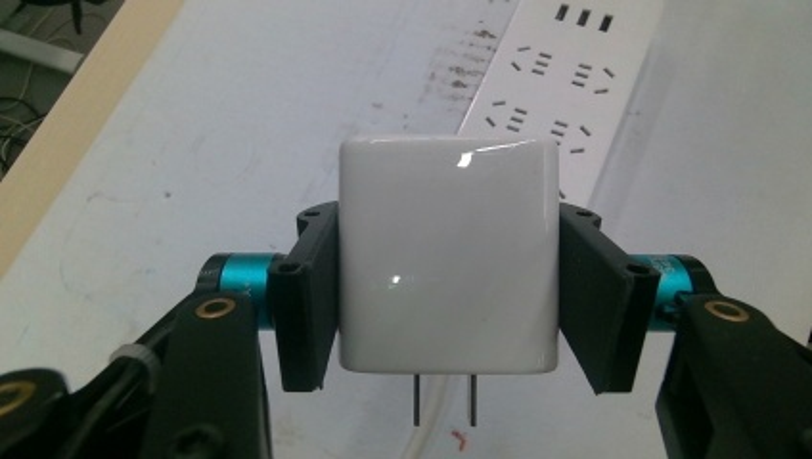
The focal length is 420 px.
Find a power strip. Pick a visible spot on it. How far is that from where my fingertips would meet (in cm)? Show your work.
Where the fingertips would meet: pixel (441, 257), depth ~ 11.4 cm
Power strip: pixel (563, 73), depth ~ 25.4 cm
Forward = object depth - fingertip depth = 25.4 - 11.4 = 14.0 cm
Right of the fingertips ~ 8.7 cm
Down from the fingertips ~ -10.4 cm
Total distance = sqrt(forward**2 + right**2 + down**2) = sqrt(14.0**2 + 8.7**2 + (-10.4)**2) = 19.5 cm
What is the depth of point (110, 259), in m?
0.307
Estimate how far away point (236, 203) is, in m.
0.302
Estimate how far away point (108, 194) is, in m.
0.323
